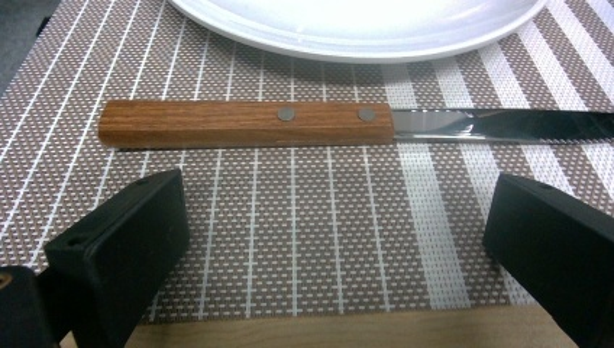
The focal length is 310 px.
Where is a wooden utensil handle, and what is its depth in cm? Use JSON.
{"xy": [141, 123], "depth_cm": 10.2}
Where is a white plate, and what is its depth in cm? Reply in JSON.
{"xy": [355, 21], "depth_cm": 14.4}
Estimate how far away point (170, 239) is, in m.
0.076
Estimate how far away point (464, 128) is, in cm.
11.4
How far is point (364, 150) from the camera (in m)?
0.112
